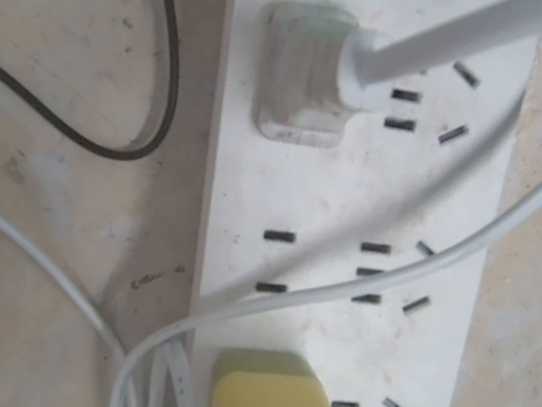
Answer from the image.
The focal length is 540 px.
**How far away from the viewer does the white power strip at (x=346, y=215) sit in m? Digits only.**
0.124

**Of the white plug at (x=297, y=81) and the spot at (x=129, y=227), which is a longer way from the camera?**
spot at (x=129, y=227)

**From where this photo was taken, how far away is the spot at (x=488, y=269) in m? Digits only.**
0.171

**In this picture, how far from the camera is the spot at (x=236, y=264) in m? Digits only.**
0.122

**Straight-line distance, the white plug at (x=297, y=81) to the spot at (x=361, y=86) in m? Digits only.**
0.015

